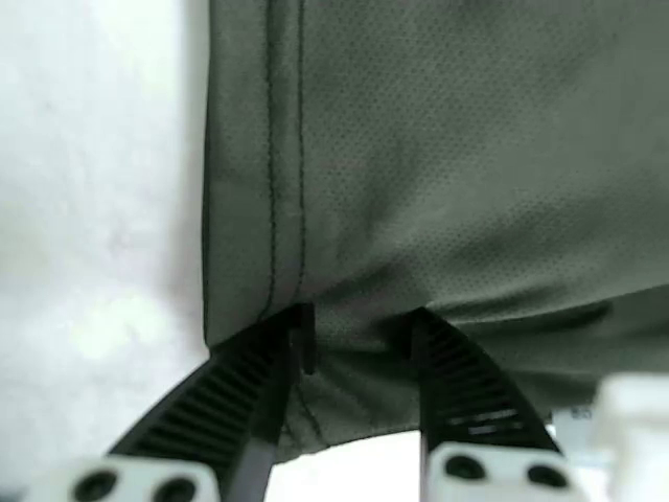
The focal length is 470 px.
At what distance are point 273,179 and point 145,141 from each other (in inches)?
1.40

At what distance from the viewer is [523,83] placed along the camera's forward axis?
103 mm

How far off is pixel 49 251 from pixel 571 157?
5.37 inches

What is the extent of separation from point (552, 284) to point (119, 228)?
116 mm

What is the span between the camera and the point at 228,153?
0.107 metres

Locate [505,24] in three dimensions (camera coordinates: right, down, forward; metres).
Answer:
(0.041, -0.049, 0.106)

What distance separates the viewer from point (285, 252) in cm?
11.3

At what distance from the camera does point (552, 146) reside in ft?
0.368

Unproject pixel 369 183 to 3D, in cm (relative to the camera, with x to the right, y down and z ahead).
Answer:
(1.1, -1.4, 10.7)

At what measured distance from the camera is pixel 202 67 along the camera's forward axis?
0.364 feet

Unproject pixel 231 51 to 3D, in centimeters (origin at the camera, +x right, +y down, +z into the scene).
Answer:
(-2.0, -4.3, 10.7)

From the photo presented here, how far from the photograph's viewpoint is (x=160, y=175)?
0.399 feet

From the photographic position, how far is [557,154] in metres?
0.113

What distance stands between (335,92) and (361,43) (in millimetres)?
13

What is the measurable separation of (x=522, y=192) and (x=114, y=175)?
101mm

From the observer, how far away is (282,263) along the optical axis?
114 millimetres

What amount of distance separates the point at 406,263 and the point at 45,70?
0.096m

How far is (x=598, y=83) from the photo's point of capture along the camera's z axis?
4.55 inches
